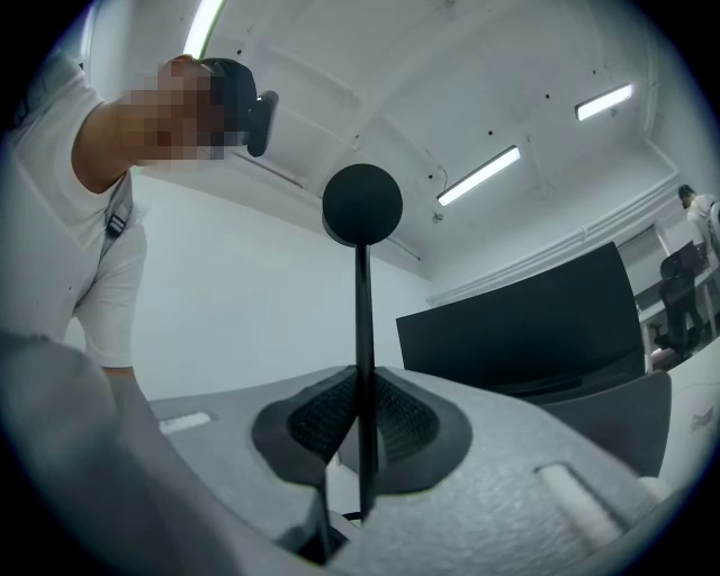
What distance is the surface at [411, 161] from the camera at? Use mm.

Seen from the camera, the surface at [411, 161] lies at a depth of 2083mm.

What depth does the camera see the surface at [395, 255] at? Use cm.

The surface at [395, 255] sits 328.2cm from the camera.

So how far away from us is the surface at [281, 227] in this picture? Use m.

Along the camera's viewing axis, the surface at [281, 227] is 1.736m out.

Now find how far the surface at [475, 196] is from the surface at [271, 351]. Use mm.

distance from the surface at [271, 351] to the surface at [475, 196] is roughly 3550mm

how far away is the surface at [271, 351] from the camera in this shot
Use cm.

The camera sees the surface at [271, 351] at a depth of 122.9cm.

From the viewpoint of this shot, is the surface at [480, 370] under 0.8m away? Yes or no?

Yes

